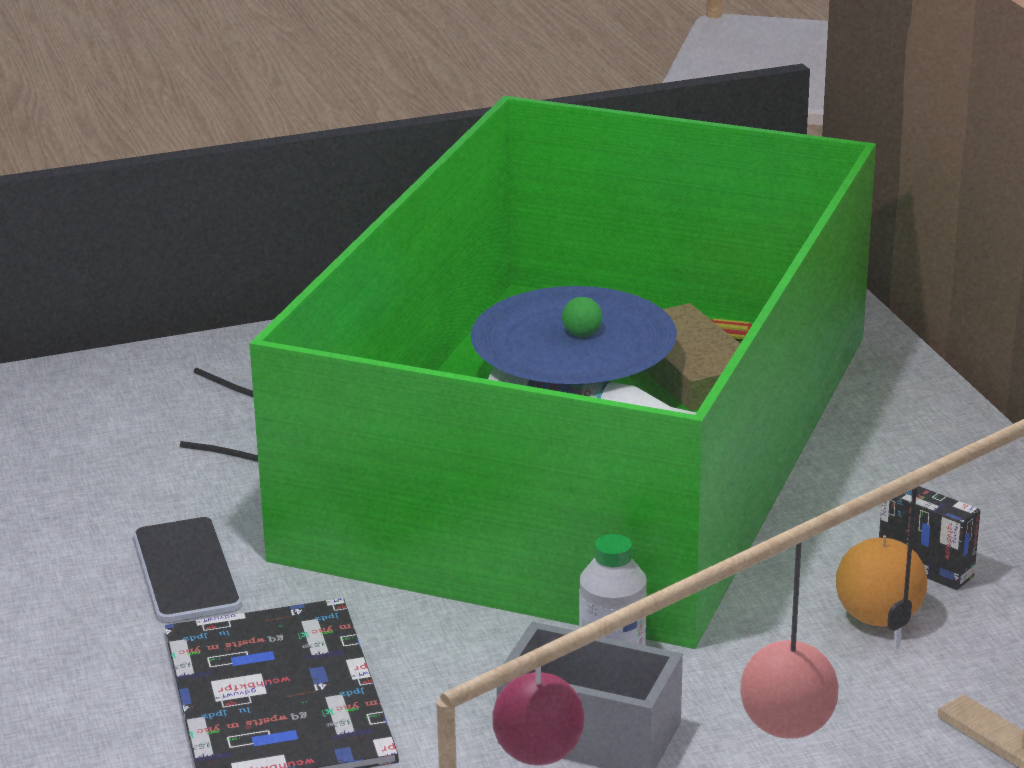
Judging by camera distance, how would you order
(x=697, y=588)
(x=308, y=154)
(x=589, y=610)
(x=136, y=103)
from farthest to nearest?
(x=136, y=103), (x=308, y=154), (x=589, y=610), (x=697, y=588)

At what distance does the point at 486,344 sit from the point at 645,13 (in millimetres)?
3285

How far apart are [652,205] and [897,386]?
0.32 m

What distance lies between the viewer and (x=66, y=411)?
2346mm

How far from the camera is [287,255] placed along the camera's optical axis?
8.303 feet

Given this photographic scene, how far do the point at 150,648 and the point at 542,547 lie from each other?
34.2 centimetres

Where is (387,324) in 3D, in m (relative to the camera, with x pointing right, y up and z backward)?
(-0.120, 0.057, -2.259)

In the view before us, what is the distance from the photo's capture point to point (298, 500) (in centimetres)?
205.3

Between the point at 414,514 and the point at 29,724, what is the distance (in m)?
0.37

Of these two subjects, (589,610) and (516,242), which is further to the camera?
(516,242)

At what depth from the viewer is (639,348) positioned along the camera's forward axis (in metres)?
2.29

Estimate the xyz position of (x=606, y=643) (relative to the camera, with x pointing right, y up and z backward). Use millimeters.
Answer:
(75, -206, -1864)

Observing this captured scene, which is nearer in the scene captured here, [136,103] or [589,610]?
[589,610]

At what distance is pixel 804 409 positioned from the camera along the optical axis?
7.334 feet

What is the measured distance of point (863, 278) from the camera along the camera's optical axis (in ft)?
7.90

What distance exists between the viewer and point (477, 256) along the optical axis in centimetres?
246.4

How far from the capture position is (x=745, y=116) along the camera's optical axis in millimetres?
2639
